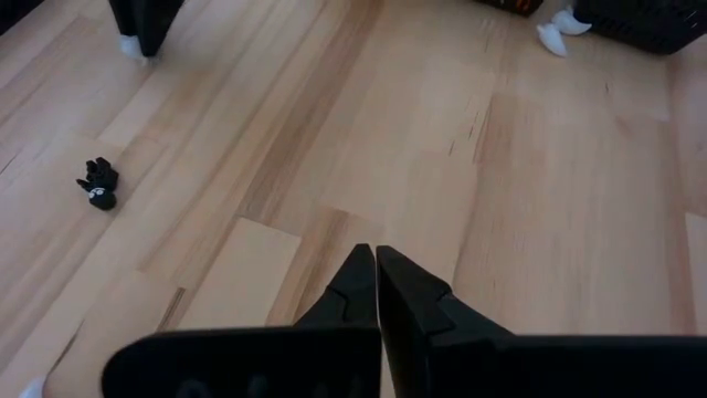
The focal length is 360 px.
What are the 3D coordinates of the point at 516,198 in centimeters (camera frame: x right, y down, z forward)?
(10.6, -0.3, 23.6)

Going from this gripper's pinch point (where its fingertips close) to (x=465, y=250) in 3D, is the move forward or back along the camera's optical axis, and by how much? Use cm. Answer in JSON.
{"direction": "forward", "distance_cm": 10.8}

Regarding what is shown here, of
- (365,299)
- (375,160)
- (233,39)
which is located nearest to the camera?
(365,299)

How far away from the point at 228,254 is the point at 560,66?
29.5 cm

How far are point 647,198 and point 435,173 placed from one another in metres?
0.145

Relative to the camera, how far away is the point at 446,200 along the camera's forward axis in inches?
9.17

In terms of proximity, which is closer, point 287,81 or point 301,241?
point 301,241

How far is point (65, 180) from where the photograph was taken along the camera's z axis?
0.229 metres

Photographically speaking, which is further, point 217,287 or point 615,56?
point 615,56

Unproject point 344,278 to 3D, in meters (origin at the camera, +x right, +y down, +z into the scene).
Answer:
(-0.003, 0.017, 0.081)

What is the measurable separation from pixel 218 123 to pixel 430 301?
22.8cm

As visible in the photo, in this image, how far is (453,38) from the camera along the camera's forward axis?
30.4 centimetres

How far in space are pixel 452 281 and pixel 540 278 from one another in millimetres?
54

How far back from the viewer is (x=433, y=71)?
0.285 metres

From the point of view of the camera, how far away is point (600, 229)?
0.228 meters

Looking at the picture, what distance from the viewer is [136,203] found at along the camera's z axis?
0.223 metres

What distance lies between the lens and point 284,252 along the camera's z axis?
21.3 cm

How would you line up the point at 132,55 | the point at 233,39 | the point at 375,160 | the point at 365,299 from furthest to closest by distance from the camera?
1. the point at 233,39
2. the point at 132,55
3. the point at 375,160
4. the point at 365,299

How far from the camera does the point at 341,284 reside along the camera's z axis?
78mm

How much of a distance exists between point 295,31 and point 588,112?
24.2 centimetres

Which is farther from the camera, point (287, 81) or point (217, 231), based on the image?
point (287, 81)

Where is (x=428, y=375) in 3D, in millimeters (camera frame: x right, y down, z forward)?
(13, 31, 64)

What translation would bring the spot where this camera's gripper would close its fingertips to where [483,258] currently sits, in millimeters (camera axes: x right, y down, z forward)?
(67, 15, 107)

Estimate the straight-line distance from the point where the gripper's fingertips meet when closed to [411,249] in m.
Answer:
0.110

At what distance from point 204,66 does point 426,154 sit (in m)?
0.185

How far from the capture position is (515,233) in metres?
0.224

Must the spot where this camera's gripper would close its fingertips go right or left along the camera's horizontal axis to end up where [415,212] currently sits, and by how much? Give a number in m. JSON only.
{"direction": "right", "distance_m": 0.028}
